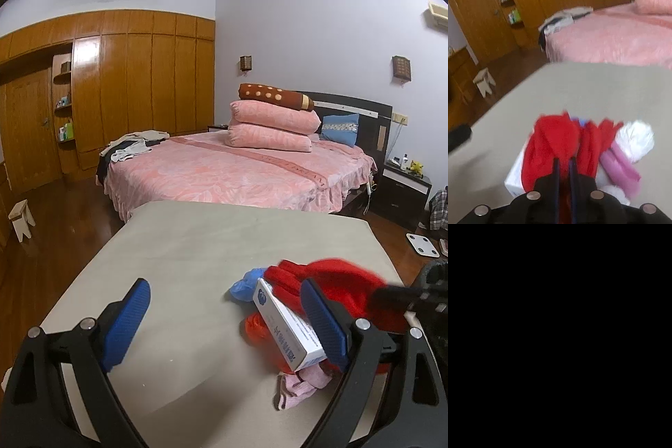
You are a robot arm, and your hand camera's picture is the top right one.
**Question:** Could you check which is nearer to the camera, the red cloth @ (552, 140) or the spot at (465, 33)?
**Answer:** That would be the red cloth @ (552, 140).

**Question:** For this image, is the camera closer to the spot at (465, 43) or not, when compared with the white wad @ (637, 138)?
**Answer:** no

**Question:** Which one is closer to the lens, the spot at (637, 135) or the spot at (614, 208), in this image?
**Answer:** The spot at (614, 208), it seems.

